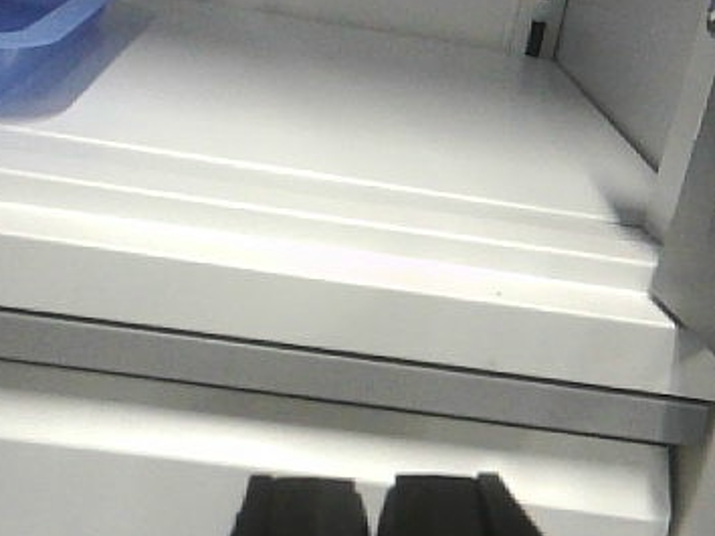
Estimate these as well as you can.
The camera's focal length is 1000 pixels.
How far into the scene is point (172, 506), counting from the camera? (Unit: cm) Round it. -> 33 cm.
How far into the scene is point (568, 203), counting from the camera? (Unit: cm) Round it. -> 40 cm.
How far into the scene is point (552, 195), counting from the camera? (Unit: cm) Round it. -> 40 cm.
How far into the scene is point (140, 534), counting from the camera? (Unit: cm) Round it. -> 33 cm.
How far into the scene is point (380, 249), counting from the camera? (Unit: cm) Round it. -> 32 cm.
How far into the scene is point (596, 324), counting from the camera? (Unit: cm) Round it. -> 31 cm.
